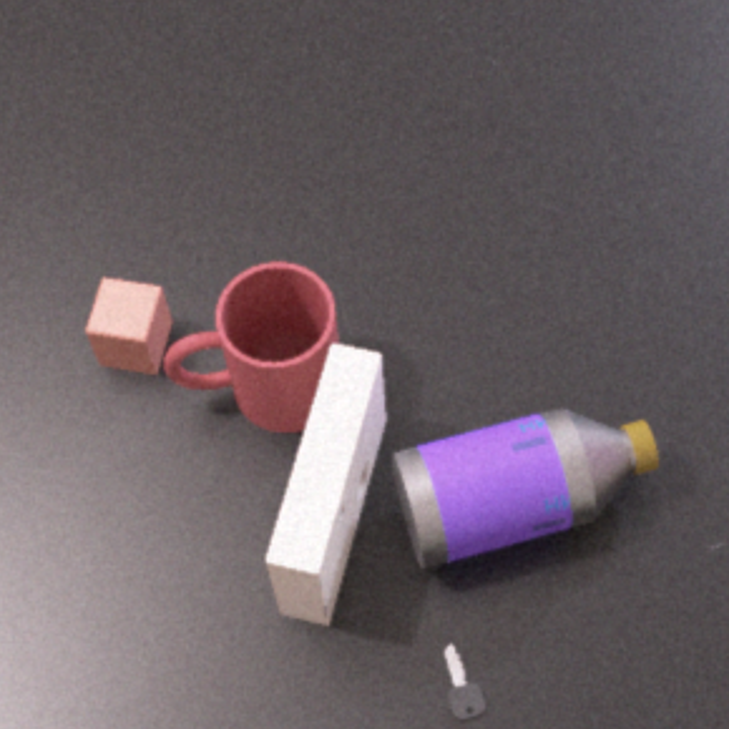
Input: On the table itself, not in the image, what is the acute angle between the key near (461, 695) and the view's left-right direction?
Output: 75 degrees
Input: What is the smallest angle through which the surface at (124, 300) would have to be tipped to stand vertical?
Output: 90 degrees
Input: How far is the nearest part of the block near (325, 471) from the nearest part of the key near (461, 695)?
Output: 0.070 metres
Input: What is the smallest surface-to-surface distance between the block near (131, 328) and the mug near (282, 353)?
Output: 0.022 metres
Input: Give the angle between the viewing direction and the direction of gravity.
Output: 27 degrees
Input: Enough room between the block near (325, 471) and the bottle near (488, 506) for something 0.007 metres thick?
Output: yes
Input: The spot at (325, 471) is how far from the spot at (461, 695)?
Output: 0.153 metres
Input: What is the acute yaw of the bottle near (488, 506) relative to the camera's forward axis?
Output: 80 degrees
